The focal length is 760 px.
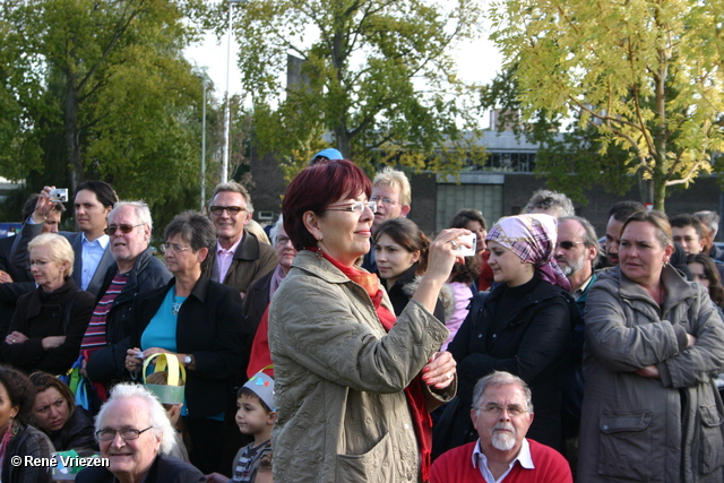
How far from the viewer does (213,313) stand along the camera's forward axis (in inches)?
193

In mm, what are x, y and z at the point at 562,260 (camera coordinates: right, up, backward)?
(1275, -122, -4844)

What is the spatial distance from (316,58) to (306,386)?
72.1 feet

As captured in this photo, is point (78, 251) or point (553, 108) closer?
point (78, 251)

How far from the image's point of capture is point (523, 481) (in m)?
3.56

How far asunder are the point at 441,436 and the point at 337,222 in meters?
2.02

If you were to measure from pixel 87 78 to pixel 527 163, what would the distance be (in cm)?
2362

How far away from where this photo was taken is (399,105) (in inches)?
926

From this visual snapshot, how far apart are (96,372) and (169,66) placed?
22665 millimetres

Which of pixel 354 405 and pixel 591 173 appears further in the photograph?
pixel 591 173

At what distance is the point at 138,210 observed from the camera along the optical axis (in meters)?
5.64

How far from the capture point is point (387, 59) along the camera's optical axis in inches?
940

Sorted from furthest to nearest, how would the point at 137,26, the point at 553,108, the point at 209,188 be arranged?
1. the point at 209,188
2. the point at 137,26
3. the point at 553,108

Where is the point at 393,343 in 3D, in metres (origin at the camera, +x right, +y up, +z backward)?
(0.09, -0.29, -2.19)

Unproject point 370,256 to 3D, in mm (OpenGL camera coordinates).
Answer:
(62, -108, -5578)

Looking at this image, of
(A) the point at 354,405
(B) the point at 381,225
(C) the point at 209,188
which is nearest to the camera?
(A) the point at 354,405

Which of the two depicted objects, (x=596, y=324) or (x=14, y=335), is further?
(x=14, y=335)

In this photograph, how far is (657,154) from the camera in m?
9.23

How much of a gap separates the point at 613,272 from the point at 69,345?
12.5 feet

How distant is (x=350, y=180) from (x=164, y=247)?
306 cm

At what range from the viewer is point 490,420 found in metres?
3.62

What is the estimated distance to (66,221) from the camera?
2553 centimetres

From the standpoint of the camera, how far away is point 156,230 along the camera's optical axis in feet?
105
